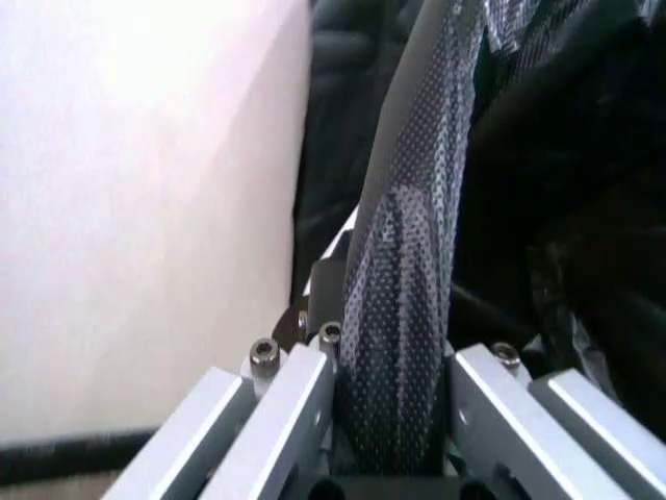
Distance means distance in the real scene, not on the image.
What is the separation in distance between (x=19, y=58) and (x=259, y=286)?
0.873ft

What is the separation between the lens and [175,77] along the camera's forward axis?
30.8cm

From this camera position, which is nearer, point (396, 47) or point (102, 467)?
point (396, 47)

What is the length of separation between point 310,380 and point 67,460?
0.526 m

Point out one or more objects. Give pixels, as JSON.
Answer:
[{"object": "black film", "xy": [562, 207]}]

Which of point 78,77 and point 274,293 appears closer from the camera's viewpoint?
point 78,77

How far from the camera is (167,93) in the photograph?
31.1 cm

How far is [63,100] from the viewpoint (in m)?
0.295

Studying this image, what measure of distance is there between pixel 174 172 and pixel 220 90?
78 millimetres

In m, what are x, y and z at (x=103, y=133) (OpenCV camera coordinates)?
(-0.213, -0.087, 0.311)

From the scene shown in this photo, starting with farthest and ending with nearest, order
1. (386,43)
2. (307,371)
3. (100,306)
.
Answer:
1. (100,306)
2. (386,43)
3. (307,371)

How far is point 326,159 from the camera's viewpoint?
0.303 m

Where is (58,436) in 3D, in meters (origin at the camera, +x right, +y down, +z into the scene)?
(-0.346, 0.170, 0.424)

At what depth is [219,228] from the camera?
0.371 metres

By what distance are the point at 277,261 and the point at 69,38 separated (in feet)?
0.808

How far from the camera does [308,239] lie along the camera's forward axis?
32.5 centimetres

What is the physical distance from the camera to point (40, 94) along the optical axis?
0.289 metres

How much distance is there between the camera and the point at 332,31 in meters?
0.266
